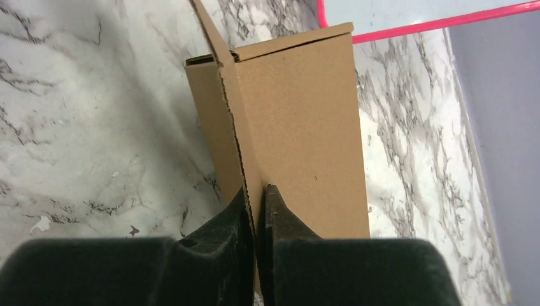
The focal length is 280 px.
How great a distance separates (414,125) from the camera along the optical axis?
0.370 m

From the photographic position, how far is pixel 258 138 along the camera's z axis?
13.3cm

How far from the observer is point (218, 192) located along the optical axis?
20.9 centimetres

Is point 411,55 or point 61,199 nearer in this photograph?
point 61,199

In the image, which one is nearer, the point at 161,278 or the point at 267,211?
the point at 161,278

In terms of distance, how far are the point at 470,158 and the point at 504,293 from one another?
1.078ft

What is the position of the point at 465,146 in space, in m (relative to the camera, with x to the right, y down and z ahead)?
(0.331, -0.013, 0.467)

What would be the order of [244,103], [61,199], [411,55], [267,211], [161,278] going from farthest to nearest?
[411,55] > [61,199] > [244,103] > [267,211] > [161,278]

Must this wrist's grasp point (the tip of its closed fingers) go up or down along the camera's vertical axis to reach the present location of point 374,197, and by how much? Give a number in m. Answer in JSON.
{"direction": "down", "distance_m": 0.031}

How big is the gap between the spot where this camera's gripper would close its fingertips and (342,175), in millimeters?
63

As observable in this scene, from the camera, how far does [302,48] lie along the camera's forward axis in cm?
14.2

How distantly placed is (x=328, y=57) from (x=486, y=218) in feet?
1.816

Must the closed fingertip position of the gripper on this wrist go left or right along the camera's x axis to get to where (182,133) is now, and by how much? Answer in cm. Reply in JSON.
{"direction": "left", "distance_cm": 5.7}

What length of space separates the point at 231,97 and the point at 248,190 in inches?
1.47

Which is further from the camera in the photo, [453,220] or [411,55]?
[453,220]

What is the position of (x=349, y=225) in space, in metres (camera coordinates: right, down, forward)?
(0.057, 0.052, 0.201)

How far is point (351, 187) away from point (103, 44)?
0.602 ft

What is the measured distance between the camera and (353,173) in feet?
0.625

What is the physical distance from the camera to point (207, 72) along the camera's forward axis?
149 mm

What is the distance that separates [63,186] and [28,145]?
0.027m

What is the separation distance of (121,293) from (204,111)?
6.03 inches

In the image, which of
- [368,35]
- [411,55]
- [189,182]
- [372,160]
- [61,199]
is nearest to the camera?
[61,199]

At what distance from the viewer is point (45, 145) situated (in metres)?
0.151

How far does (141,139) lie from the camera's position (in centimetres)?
17.9

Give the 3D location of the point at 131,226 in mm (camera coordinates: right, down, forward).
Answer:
(-89, 46, 175)

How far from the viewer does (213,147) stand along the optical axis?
0.185 m

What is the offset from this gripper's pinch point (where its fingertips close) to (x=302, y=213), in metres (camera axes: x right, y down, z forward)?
(0.024, 0.016, 0.015)
